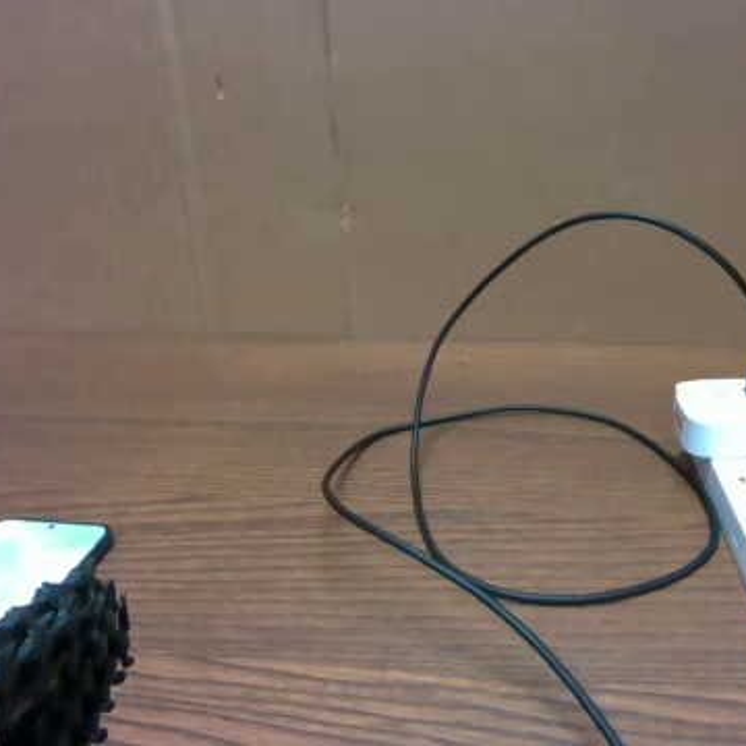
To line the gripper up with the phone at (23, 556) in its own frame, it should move 243 millimetres left and 173 millimetres down.
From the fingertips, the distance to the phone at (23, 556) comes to 368 millimetres.
